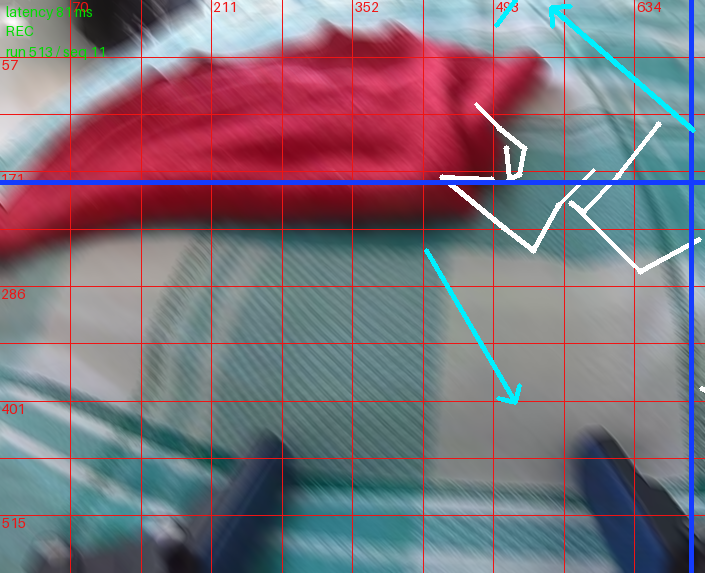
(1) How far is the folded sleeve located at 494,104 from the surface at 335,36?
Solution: ~198 millimeters
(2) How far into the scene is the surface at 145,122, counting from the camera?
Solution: The camera is 253 millimeters from the surface at 145,122.
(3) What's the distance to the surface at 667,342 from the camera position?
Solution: Estimated at 89 millimeters.
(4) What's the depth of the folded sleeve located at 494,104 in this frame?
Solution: The depth is 180 millimeters.
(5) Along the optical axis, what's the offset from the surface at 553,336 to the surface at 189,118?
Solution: by 120 millimeters
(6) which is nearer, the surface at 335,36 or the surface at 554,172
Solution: I'd say the surface at 554,172.
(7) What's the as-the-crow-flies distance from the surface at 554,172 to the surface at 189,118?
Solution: roughly 193 millimeters
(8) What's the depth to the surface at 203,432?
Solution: It's 109 millimeters away.
